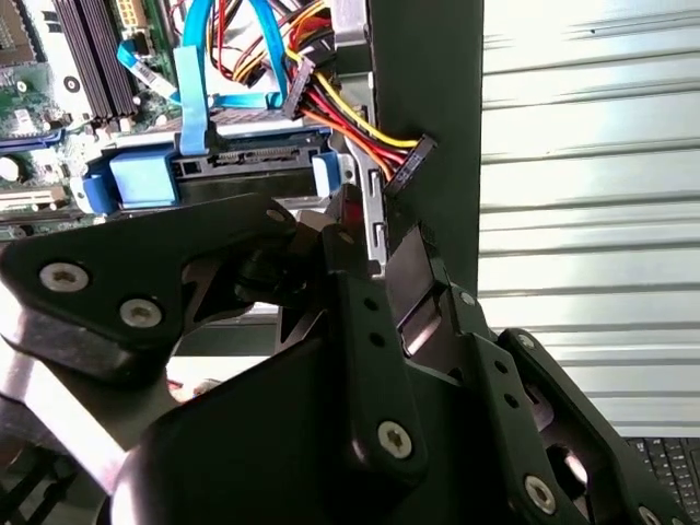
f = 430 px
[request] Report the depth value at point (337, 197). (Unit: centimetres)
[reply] I'd say 14.6 cm.
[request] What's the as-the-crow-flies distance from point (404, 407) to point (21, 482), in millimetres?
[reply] ~2180 mm
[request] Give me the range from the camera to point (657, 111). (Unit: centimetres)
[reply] Roughly 29.4 cm from the viewpoint.
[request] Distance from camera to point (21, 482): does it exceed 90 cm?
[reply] yep
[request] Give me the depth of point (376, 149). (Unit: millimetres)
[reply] It's 149 mm away.
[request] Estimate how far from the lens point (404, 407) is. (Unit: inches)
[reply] 2.8 in from the camera.
